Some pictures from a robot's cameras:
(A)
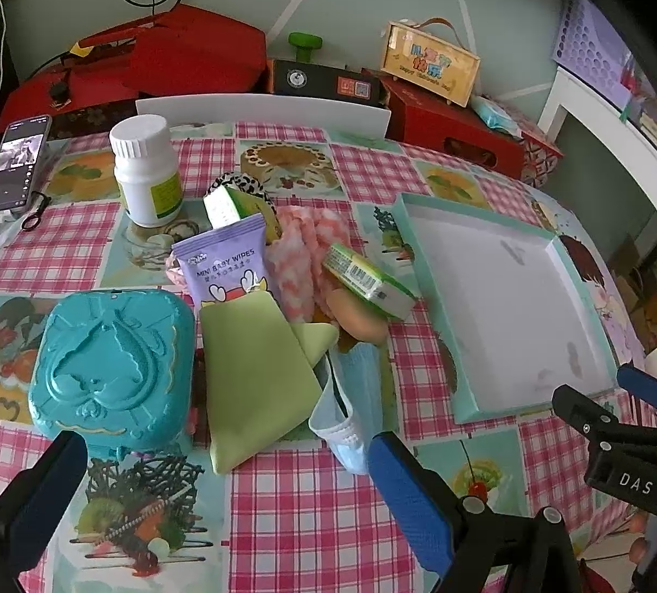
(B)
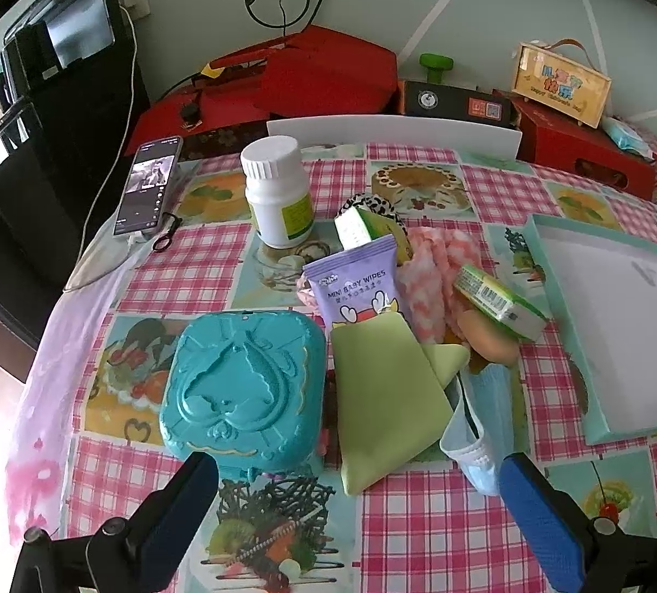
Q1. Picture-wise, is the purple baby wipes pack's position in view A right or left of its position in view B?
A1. left

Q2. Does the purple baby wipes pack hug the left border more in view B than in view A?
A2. no

